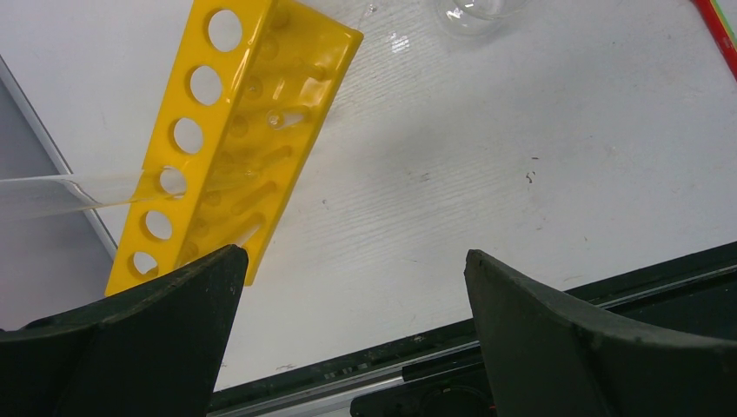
Along where the gripper points, the separation between its tips and the yellow holed tube rack at [280, 73] is 17.5 centimetres.
To bring the tool in line with the yellow holed tube rack at [280, 73], nudge it left.
